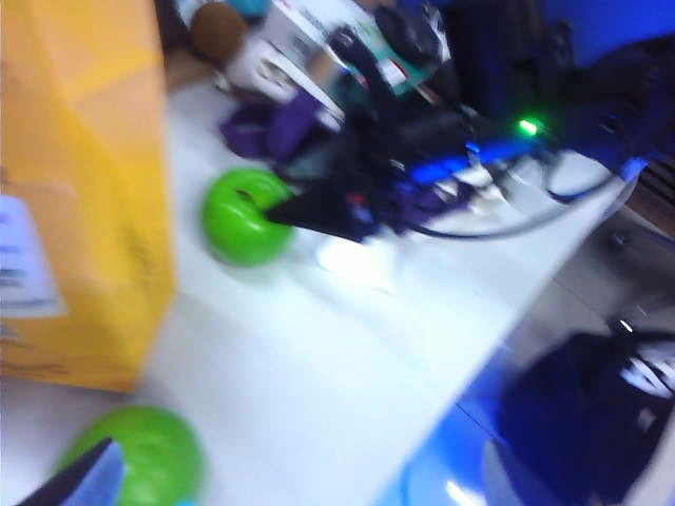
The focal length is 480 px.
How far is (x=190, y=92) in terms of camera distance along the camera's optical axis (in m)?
0.54

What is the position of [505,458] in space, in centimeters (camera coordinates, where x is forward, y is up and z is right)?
(8.6, -3.7, 2.8)

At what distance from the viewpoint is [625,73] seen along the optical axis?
0.26 meters

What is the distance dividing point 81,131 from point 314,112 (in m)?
0.32

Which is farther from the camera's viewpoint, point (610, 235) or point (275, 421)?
point (610, 235)

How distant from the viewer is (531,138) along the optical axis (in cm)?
31.2

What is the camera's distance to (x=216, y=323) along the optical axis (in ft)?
1.27

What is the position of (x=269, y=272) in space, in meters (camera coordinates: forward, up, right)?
(0.427, -0.016, -0.069)

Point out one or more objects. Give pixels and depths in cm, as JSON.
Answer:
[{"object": "apple", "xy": [245, 216], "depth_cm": 37.4}, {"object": "bag", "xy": [74, 190], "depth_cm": 18.8}]

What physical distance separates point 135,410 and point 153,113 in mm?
167

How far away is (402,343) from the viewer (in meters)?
0.42

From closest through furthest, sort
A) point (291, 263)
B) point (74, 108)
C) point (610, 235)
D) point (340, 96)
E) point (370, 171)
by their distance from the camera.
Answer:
point (74, 108) < point (370, 171) < point (291, 263) < point (340, 96) < point (610, 235)

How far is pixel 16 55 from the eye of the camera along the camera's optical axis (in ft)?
0.44

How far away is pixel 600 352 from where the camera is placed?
40.97 inches

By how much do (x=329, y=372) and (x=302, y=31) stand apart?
32.2 centimetres

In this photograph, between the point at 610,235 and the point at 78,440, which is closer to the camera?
the point at 78,440

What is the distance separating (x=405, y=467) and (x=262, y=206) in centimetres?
23.2

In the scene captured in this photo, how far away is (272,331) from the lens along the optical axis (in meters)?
0.40
